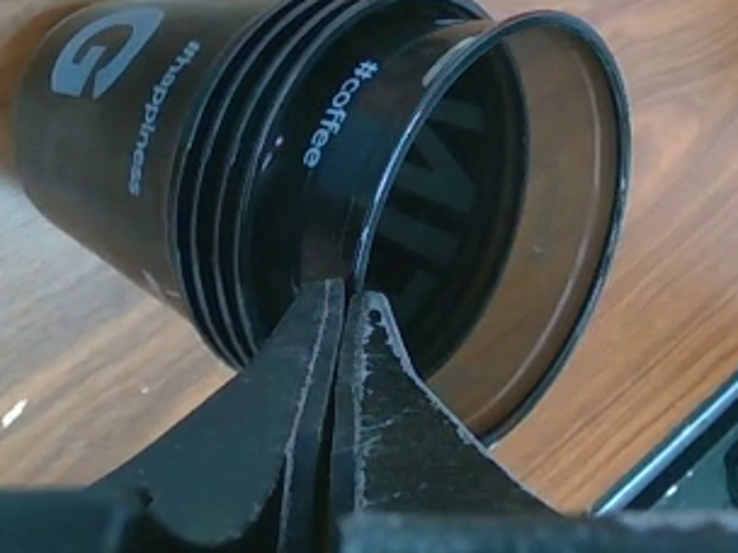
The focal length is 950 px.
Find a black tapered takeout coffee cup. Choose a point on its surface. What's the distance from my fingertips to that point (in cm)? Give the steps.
Where the fingertips would meet: at (344, 297), depth ≈ 14.8 cm
Black tapered takeout coffee cup: at (389, 139), depth ≈ 14.9 cm
Forward = object depth − fingertip depth = 14.9 − 14.8 = 0.1 cm
Right of the fingertips ≈ 0.7 cm
Down from the fingertips ≈ -2.5 cm
Distance = √(forward² + right² + down²) = √(0.1² + 0.7² + (-2.5)²) = 2.6 cm
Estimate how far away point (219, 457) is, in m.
0.080
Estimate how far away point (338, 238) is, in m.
0.149
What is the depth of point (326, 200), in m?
0.154
